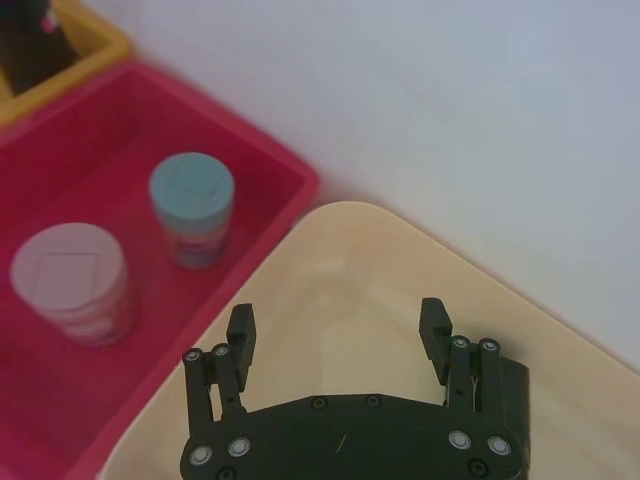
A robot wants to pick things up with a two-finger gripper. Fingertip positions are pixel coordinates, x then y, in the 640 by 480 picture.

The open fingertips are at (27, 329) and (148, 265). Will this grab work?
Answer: Yes

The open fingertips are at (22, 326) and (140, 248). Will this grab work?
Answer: Yes

